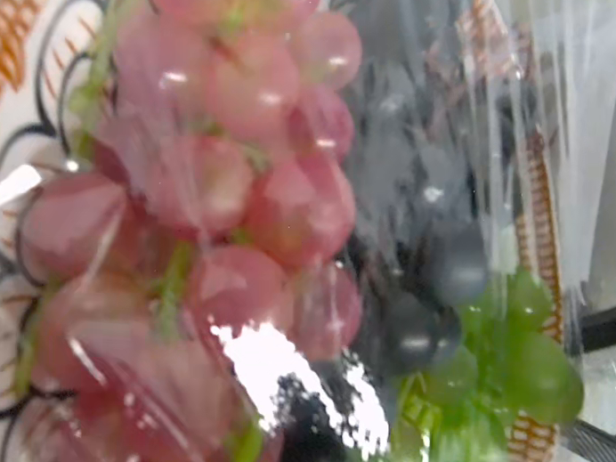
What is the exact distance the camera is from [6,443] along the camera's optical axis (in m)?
0.081

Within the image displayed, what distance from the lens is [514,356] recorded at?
185 mm

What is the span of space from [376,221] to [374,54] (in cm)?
3.7

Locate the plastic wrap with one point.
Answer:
(296,380)

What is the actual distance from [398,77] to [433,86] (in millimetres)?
15

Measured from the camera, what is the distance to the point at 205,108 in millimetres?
102

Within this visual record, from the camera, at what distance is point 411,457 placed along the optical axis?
14.4 centimetres

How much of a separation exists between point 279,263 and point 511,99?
0.381 ft

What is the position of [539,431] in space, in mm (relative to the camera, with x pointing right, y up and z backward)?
(69, -58, -202)

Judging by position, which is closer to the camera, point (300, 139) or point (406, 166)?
point (300, 139)

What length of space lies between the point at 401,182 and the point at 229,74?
5.6 cm

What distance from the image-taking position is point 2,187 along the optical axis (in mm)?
81

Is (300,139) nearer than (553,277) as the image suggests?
Yes

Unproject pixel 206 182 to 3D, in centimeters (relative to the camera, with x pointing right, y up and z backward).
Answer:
(-1.8, 0.8, -10.0)

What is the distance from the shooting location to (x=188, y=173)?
0.099 meters

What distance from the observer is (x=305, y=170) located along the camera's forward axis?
0.111m

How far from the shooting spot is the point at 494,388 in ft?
0.584

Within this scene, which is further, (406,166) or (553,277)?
(553,277)
